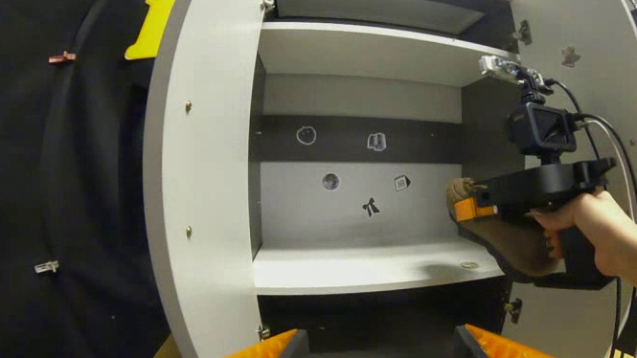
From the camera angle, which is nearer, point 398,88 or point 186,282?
point 186,282

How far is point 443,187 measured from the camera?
73.1 cm

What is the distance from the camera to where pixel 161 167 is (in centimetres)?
17.2

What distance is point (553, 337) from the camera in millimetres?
321

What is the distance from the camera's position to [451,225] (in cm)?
73.8

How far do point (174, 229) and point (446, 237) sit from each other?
0.682m

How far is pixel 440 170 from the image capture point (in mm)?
728

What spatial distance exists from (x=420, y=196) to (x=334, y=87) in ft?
1.214

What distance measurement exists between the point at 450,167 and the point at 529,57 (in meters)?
0.387

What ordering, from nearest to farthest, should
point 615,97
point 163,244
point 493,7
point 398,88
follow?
point 163,244, point 615,97, point 493,7, point 398,88

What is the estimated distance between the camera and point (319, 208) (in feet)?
2.353

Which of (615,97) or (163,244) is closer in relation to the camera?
(163,244)

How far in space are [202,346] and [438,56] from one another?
61.1 centimetres

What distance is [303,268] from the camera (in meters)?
0.519

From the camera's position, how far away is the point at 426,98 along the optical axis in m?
0.715

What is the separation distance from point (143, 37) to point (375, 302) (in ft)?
3.810

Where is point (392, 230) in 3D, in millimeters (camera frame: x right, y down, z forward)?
(180, 144, 731)

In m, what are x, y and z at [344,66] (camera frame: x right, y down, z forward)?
(0.047, -0.276, 0.620)

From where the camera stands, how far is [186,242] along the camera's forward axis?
0.207 m

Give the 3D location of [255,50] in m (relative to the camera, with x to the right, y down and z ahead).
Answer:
(-0.102, -0.216, 0.416)

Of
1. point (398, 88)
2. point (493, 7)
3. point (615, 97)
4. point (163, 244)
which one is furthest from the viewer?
point (398, 88)

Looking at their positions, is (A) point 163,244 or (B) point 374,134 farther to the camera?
(B) point 374,134

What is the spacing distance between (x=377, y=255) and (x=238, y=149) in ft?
1.226
